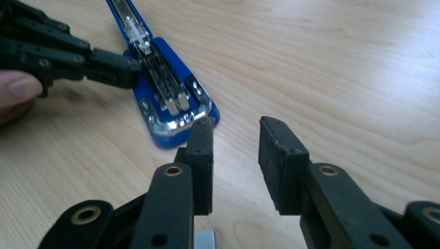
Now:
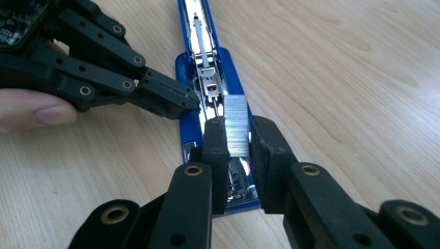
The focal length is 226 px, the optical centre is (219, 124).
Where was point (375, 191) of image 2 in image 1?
[298, 92]
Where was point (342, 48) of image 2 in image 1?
[250, 15]
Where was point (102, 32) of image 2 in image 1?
[50, 28]
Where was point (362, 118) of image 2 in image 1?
[276, 51]
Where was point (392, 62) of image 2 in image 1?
[289, 13]
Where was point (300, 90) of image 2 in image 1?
[225, 48]
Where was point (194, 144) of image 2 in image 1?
[146, 98]
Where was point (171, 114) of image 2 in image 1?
[122, 81]
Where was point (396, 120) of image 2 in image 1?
[302, 45]
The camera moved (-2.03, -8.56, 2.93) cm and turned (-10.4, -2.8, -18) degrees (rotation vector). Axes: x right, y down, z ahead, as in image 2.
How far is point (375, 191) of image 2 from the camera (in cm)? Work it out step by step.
In image 1: (298, 92)
Lens distortion: small
Without the rotation = (298, 92) rotated by (10.4, 2.8, 18) degrees = (326, 78)
Parallax in y = 78 - 191 = -113 px
Pixels from centre = 78 - 124 = -46 px
Depth = (focal length * move down - pixels from centre * move ahead) / parallax = (226 * (-8.56) - (-46) * 2.93) / (-113) = (-1934.56 - (-134.78)) / (-113) = -1799.78 / (-113) = 15.9 cm
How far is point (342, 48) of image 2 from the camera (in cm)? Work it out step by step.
In image 1: (250, 15)
Lens distortion: small
Without the rotation = (250, 15) rotated by (10.4, 2.8, 18) degrees = (308, -23)
Parallax in y = -23 - 48 = -71 px
Pixels from centre = -23 - 124 = -147 px
Depth = (focal length * move down - pixels from centre * move ahead) / parallax = (226 * (-8.56) - (-147) * 2.93) / (-71) = (-1934.56 - (-430.71)) / (-71) = -1503.85 / (-71) = 21.2 cm
